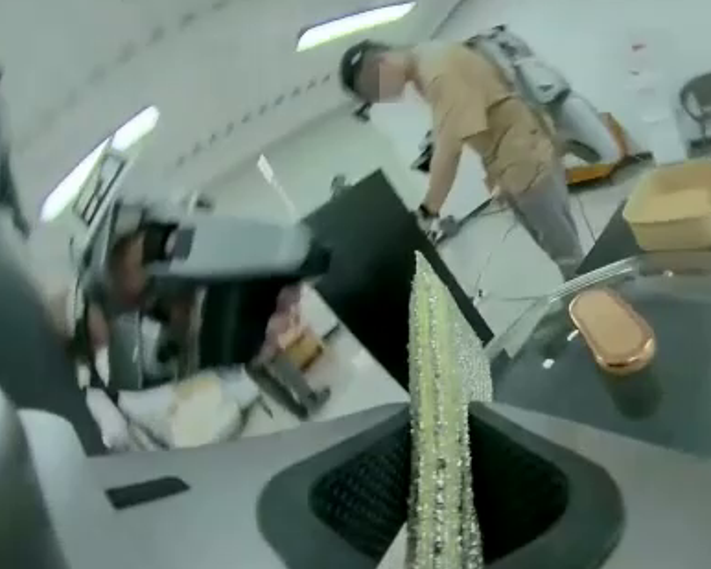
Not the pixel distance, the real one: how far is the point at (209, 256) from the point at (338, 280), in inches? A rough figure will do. About 24 inches
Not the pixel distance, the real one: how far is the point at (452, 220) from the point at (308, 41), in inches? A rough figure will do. About 119 inches
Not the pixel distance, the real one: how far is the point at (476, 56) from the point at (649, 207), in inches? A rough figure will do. About 32 inches
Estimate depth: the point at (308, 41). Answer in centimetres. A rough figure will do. About 198 centimetres
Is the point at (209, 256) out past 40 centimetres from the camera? No
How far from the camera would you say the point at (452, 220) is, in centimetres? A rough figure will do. About 398 centimetres
